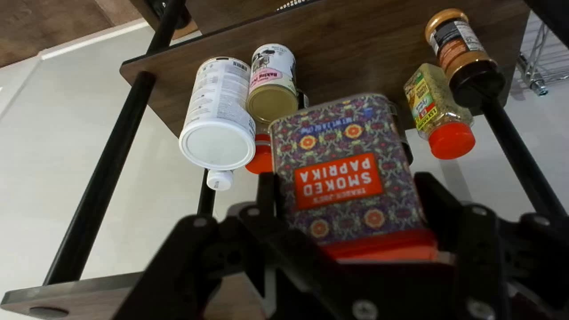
The green label near (424, 102) is at a depth of 481 millimetres.
The image puts the lid near (385, 245) at a depth of 125 millimetres.
Judging by eye, the point at (21, 274) is 885 millimetres from the camera.
Of the point at (492, 265) and the point at (136, 158), the one nearer the lens is the point at (492, 265).
The distance of the point at (59, 27) from the point at (136, 158) is about 1035 millimetres.
